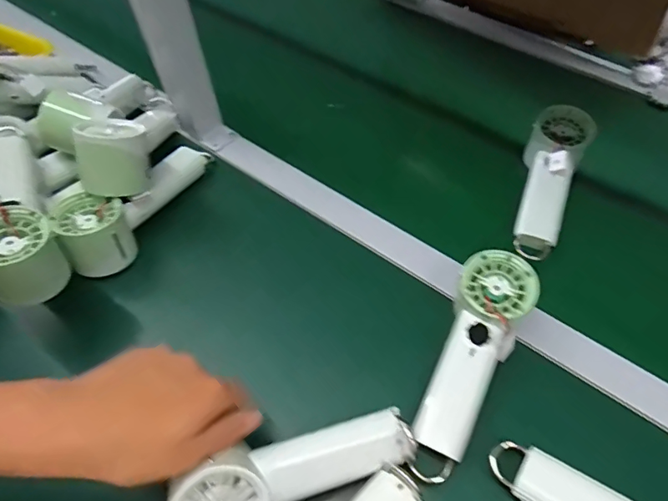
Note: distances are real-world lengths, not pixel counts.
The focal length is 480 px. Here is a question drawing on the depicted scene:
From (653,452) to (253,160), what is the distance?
52.9cm

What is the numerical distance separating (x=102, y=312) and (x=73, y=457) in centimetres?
28.6

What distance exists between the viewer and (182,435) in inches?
12.20

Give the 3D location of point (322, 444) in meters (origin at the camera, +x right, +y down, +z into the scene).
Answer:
(-0.008, 0.144, 0.360)

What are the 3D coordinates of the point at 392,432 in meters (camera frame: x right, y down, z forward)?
(0.046, 0.140, 0.370)

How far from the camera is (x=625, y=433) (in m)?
0.454

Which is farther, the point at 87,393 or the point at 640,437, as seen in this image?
the point at 640,437

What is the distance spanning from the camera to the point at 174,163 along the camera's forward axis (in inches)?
21.96

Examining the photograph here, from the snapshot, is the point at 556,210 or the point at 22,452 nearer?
the point at 22,452

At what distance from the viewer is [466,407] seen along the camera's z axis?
0.383 m

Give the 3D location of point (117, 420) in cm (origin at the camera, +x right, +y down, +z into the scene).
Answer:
(-12.8, 10.1, 29.4)

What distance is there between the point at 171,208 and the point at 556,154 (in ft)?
1.387

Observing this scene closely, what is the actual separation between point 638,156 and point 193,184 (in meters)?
0.593

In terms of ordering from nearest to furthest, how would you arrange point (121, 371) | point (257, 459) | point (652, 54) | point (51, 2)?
point (121, 371)
point (257, 459)
point (652, 54)
point (51, 2)

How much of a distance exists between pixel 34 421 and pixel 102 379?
0.133ft

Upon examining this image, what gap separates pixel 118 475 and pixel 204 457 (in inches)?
2.07

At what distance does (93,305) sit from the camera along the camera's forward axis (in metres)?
0.536

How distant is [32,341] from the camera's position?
535 millimetres

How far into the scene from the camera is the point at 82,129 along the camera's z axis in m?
0.478

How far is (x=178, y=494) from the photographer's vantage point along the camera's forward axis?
0.308 meters

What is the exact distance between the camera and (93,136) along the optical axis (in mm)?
471

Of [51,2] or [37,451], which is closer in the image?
[37,451]

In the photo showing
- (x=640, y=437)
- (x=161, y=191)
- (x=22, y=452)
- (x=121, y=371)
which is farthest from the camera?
(x=161, y=191)
